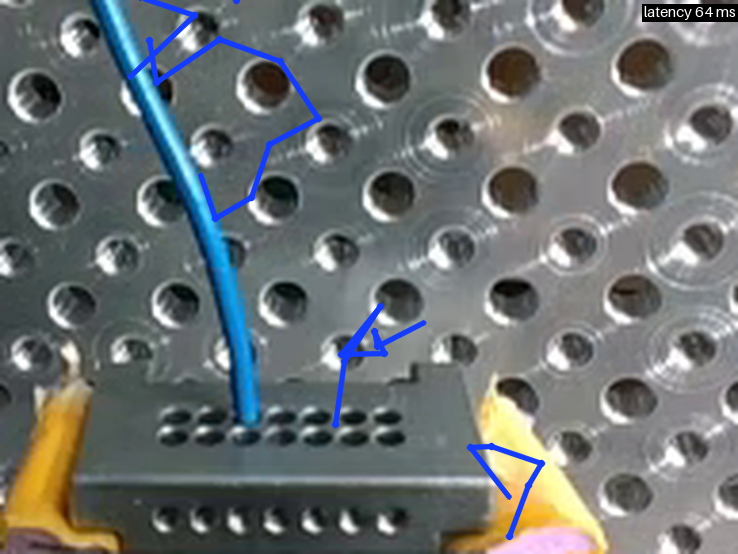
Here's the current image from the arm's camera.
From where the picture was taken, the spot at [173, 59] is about 19 cm away.
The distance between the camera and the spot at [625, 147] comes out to 19 cm.
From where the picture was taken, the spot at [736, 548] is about 22 cm away.
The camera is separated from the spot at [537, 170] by 19 cm.
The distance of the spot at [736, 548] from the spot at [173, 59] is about 14 cm.
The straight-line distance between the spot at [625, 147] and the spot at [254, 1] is 6 cm.
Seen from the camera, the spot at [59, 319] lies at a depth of 21 cm.
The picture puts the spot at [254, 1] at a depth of 18 cm.
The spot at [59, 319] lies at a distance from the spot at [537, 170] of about 9 cm.
